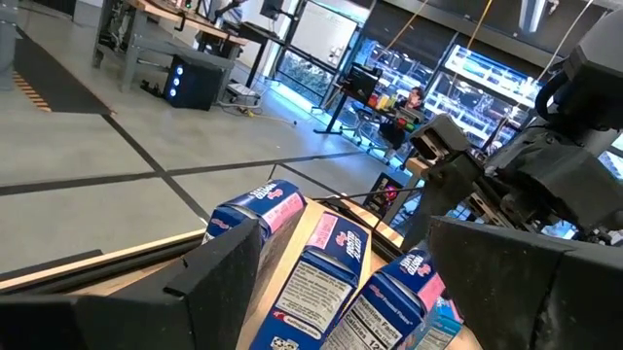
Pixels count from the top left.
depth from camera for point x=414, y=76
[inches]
Around 147.5 in.

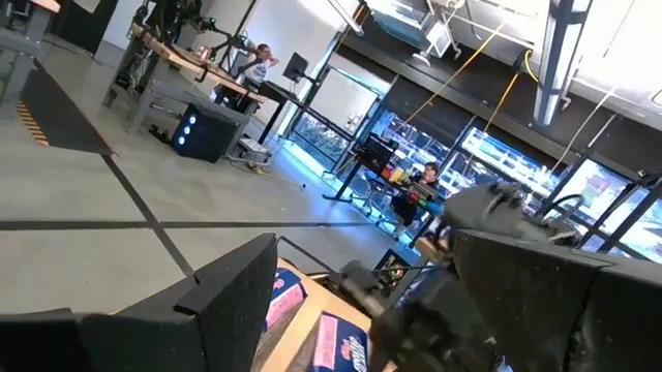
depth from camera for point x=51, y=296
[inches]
Around 45.3 in.

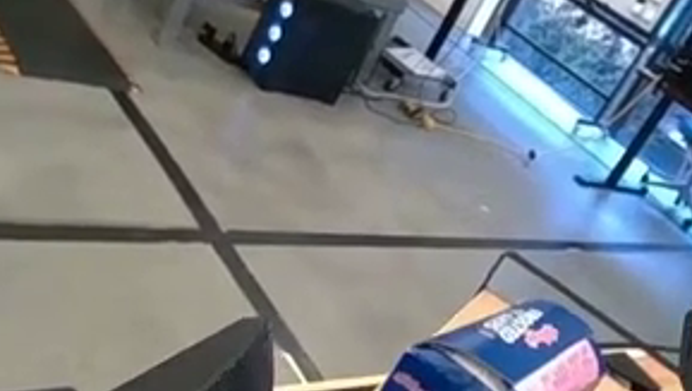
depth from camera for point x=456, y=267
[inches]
Around 96.2 in.

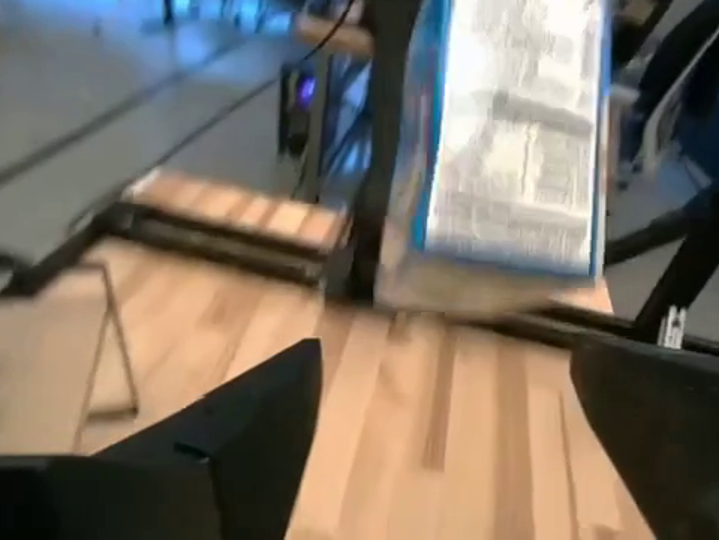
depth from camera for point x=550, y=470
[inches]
Around 19.9 in.

